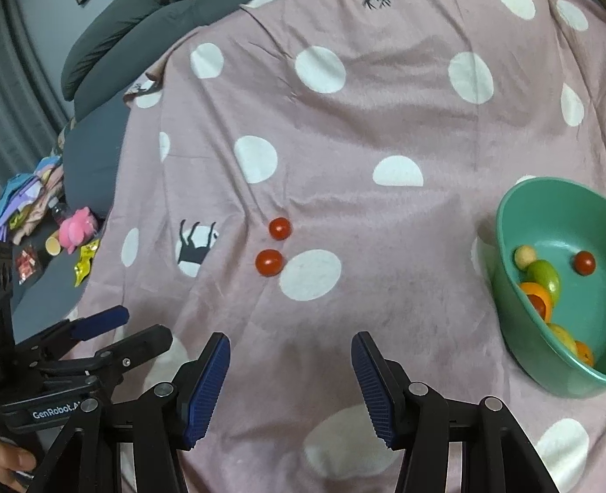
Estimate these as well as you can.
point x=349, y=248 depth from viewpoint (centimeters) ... 30
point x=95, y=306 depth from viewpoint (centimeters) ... 35
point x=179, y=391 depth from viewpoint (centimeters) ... 7
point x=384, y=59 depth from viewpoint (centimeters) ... 27
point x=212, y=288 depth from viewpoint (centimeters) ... 29
